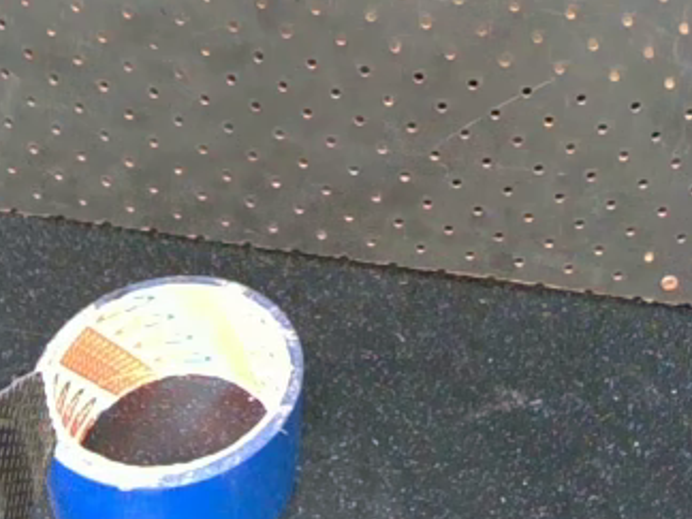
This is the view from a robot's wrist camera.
Input: Relative to the gripper, how far over to the left or right is the blue tape roll at (171, 406), in cm? Format: JSON Positive means right.
Output: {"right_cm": -8.8}
Input: How far ahead along the tool axis is the blue tape roll at (171, 406) from the TCP, in cm? Format: JSON
Output: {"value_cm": 13.2}
